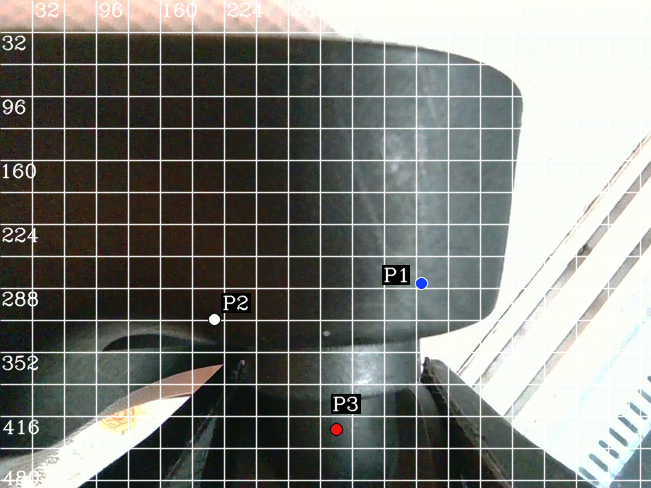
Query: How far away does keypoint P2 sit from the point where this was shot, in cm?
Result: 6.2 cm
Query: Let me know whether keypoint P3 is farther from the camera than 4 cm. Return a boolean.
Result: True
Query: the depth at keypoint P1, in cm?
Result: 6.5 cm
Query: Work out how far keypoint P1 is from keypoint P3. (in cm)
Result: 3.1 cm
